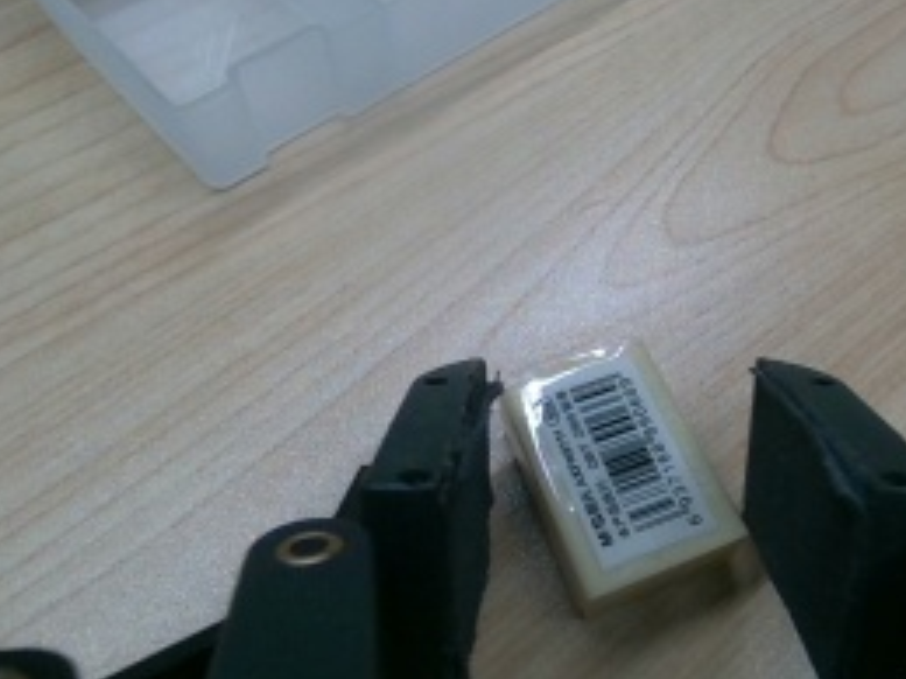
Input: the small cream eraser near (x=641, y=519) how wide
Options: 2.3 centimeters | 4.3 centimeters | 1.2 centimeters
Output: 2.3 centimeters
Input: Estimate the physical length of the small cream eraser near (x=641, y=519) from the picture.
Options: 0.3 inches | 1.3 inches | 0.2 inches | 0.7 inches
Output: 1.3 inches
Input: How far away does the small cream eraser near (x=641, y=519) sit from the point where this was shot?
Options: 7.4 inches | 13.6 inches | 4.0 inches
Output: 4.0 inches
